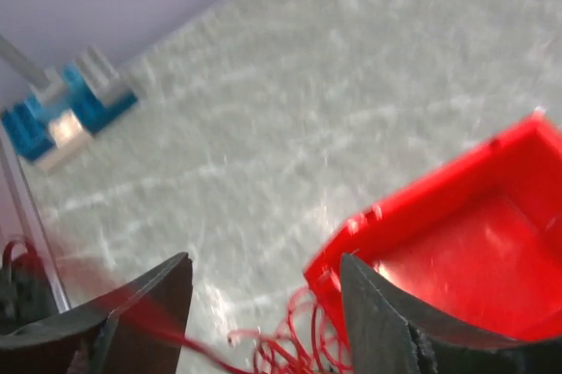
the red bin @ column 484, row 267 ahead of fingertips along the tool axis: 7.0cm
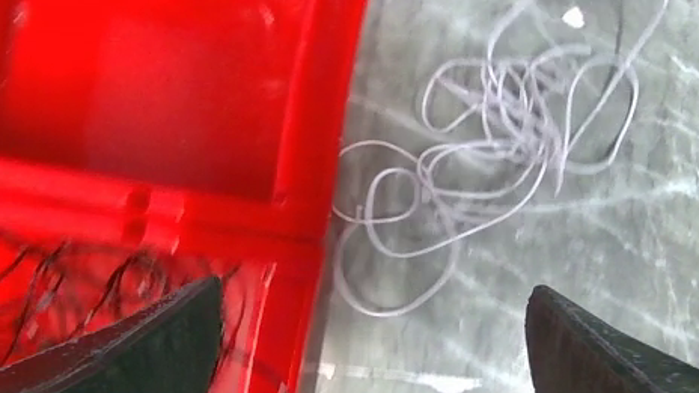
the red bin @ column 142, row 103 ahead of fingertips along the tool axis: 13.5cm
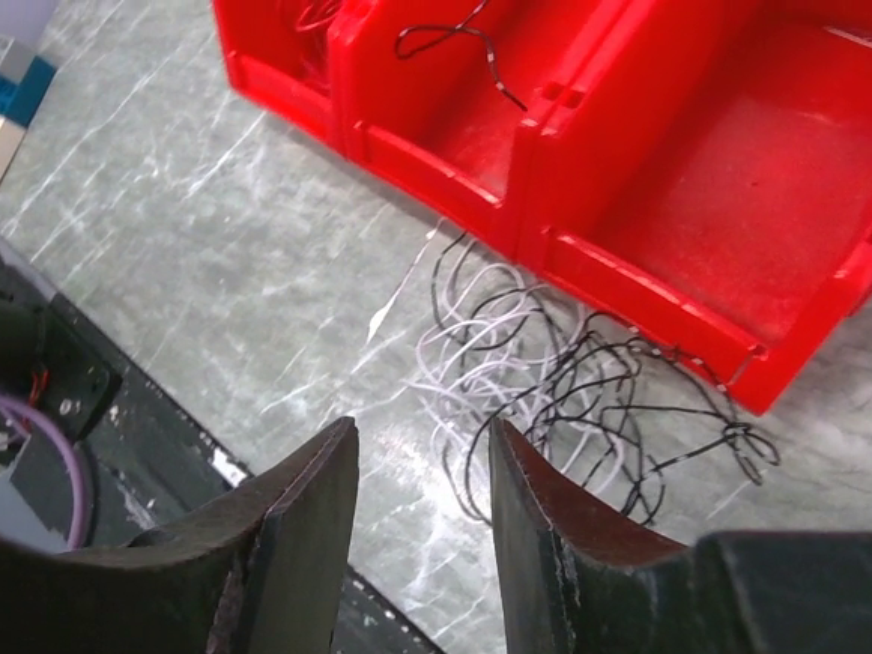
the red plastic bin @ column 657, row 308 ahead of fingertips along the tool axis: 8.0cm
